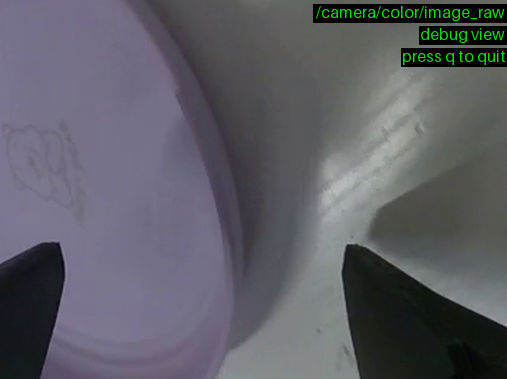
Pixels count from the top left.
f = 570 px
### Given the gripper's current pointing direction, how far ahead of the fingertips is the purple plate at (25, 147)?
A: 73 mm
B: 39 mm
A

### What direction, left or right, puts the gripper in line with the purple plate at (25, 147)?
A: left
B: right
A

